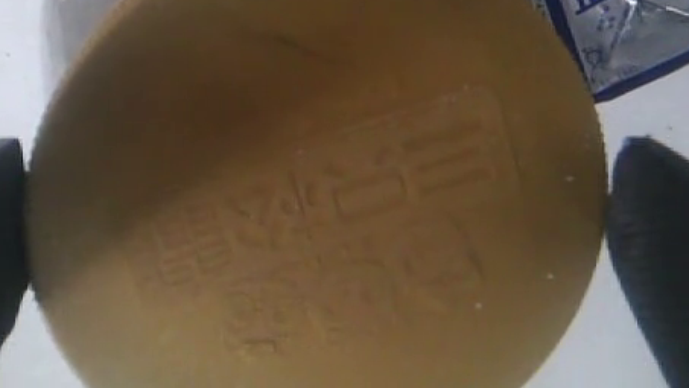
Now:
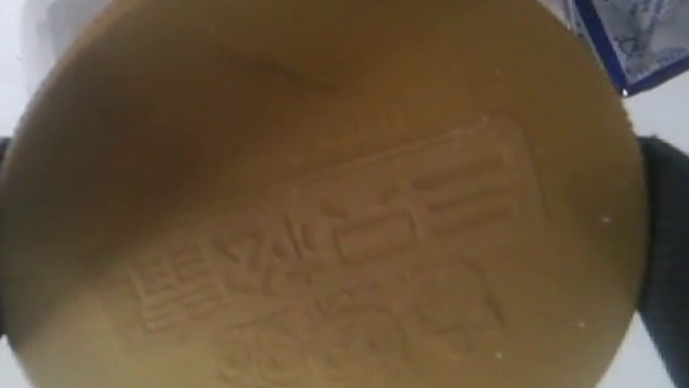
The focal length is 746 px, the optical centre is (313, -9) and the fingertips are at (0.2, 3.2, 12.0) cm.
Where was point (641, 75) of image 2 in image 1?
[602, 86]
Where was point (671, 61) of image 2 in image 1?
[629, 75]
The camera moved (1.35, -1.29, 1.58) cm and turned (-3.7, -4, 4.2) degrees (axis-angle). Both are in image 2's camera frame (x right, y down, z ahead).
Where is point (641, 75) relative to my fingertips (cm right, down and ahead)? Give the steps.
Same point in image 1: (602, 86)
Lens distortion: small
Corrected for the turn = (602, 86) rotated by (3.7, 4, -4.2) degrees = (667, 16)
Shift in y = 16 - 75 = -59 px
Pixels from centre = 16 - (-9) = 25 px
Depth = (focal length × move down - pixels from centre × move ahead) / shift = (746 × (-1.29) - 25 × 1.58) / (-59) = (-962.34 - 39.5) / (-59) = -1001.84 / (-59) = 17.0 cm
Right of the camera = (x - centre x) × depth / focal length = (641 - 313) × 17.0 / 746 = 7.5 cm
Down from the camera = (y - centre y) × depth / focal length = (75 - (-9)) × 17.0 / 746 = 1.9 cm
From the fingertips = (right, down, depth) - fingertips = (7.5, 1.9, 17.0) - (0.2, 3.2, 12.0) = (7.3, -1.3, 5.0) cm
Between the fingers? no
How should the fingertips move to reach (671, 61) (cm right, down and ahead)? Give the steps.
Same point in image 1: (629, 75)
Lens distortion: small
Corrected for the turn = (629, 75) rotated by (3.7, 4, -4.2) degrees = (695, 3)
Shift in y = 3 - 61 = -58 px
Pixels from centre = 3 - (-9) = 12 px
Depth = (focal length × move down - pixels from centre × move ahead) / shift = (746 × (-1.29) - 12 × 1.58) / (-58) = (-962.34 - 18.96) / (-58) = -981.3 / (-58) = 16.9 cm
Right of the camera = (x - centre x) × depth / focal length = (671 - 313) × 16.9 / 746 = 8.1 cm
Down from the camera = (y - centre y) × depth / focal length = (61 - (-9)) × 16.9 / 746 = 1.6 cm
From the fingertips = (right, down, depth) - fingertips = (8.1, 1.6, 16.9) - (0.2, 3.2, 12.0) = (7.9, -1.6, 4.9) cm
Between the fingers? no
